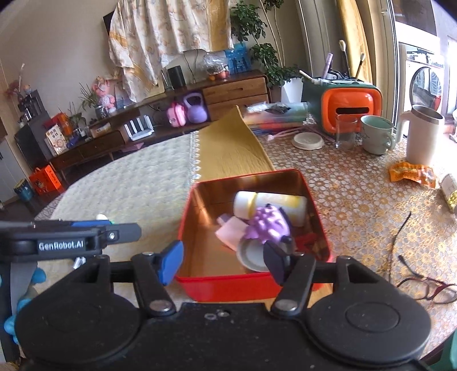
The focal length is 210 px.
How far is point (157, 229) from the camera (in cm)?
38.4
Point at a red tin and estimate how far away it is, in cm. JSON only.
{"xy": [251, 288], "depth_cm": 22.0}
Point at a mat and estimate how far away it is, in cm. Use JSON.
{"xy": [231, 151], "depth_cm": 55.0}
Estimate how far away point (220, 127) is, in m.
0.66
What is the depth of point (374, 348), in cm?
3.2
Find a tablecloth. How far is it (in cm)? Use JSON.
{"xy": [357, 194], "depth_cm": 33.7}
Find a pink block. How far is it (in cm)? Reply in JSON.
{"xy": [230, 233], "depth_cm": 30.5}
